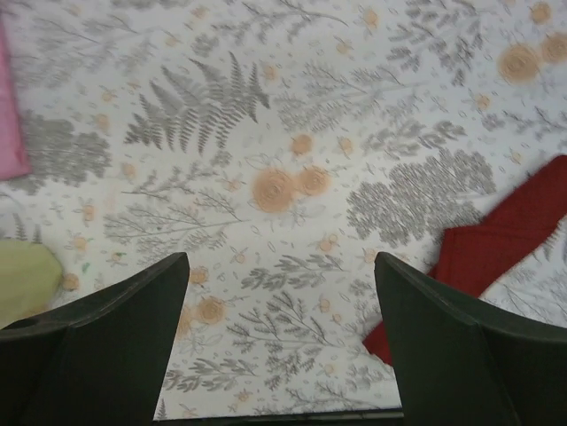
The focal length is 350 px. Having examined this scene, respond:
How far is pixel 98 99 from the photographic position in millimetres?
364

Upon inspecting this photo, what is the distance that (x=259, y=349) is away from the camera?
1.198 ft

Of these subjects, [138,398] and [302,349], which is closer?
[138,398]

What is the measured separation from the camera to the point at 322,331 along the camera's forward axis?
36.3 centimetres

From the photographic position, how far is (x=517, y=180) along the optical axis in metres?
0.353

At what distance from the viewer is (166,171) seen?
36.3 centimetres

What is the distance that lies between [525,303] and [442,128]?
0.201 meters

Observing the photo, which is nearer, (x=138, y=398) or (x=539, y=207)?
(x=138, y=398)

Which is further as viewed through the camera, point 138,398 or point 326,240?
point 326,240

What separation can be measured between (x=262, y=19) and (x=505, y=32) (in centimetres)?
24.7

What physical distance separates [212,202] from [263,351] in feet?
0.539

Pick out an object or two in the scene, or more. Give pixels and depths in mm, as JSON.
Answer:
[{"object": "napkin", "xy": [505, 240], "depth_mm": 341}]

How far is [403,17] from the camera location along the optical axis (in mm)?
352

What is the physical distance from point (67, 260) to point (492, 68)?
48.6 centimetres

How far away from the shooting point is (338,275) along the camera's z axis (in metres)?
0.361

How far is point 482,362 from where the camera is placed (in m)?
0.070

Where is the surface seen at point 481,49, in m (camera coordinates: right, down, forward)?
(0.201, -0.171, 0.350)

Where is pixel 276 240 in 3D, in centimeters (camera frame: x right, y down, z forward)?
(-0.7, 2.5, 36.2)
